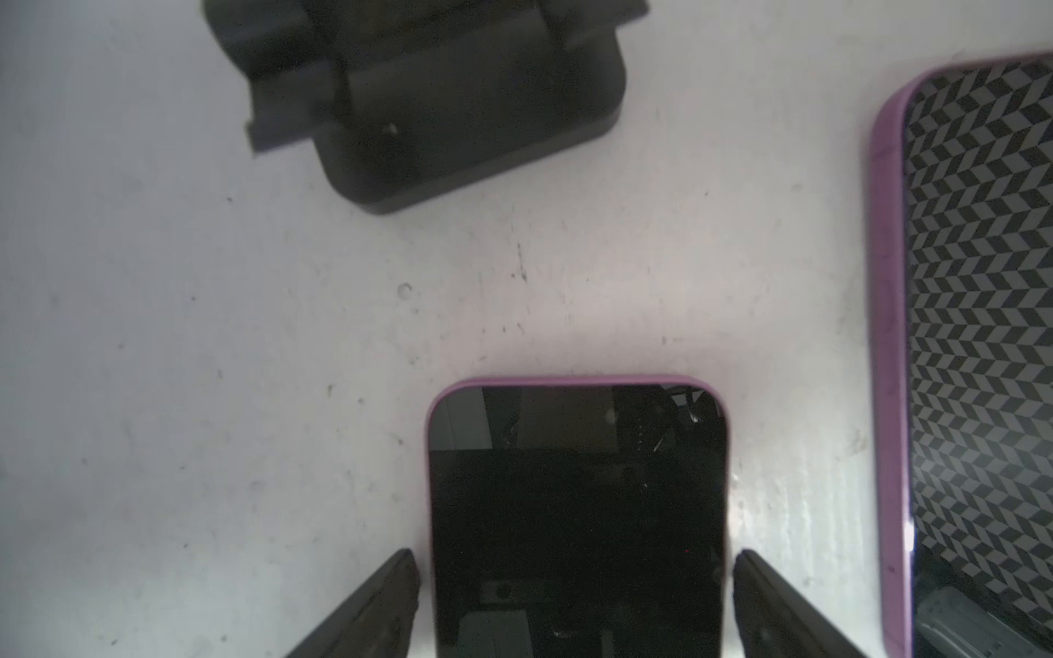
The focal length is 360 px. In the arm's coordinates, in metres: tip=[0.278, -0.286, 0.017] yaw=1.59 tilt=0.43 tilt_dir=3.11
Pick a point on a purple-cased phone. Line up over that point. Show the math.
Purple-cased phone: at (575, 484)
Spot straight below the gripper: (566, 573)
Gap right in the picture ≈ 0.002 m
Gap up in the picture ≈ 0.022 m
Picture right, in the arm's axes = (cos(yaw), sin(yaw)) = (cos(1.59), sin(1.59)) = (-0.019, 1.000)
Picture up, in the arm's axes = (-sin(yaw), cos(yaw)) = (-1.000, -0.019)
Move = gap right × picture right + gap up × picture up = 0.002 × (-0.019, 1.000) + 0.022 × (-1.000, -0.019) = (-0.022, 0.002) m
Target = tip + move = (0.278, -0.286) + (-0.022, 0.002) = (0.256, -0.284) m
Length of the move = √((-0.022)² + 0.002²) = 0.022 m
Already lined up (within 0.02 m)? 0.022 ≥ 0.02, so no
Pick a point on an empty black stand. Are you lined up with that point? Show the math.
Empty black stand: at (426, 103)
Spot straight below the gripper: (566, 573)
Gap right in the picture ≈ -0.029 m
Gap up in the picture ≈ 0.104 m
Picture right, in the arm's axes = (cos(yaw), sin(yaw)) = (cos(1.59), sin(1.59)) = (-0.019, 1.000)
Picture up, in the arm's axes = (-sin(yaw), cos(yaw)) = (-1.000, -0.019)
Move = gap right × picture right + gap up × picture up = -0.029 × (-0.019, 1.000) + 0.104 × (-1.000, -0.019) = (-0.103, -0.031) m
Target = tip + move = (0.278, -0.286) + (-0.103, -0.031) = (0.175, -0.317) m
Length of the move = √((-0.103)² + (-0.031)²) = 0.108 m
Lined up (within 0.02 m)? 0.108 ≥ 0.02, so no
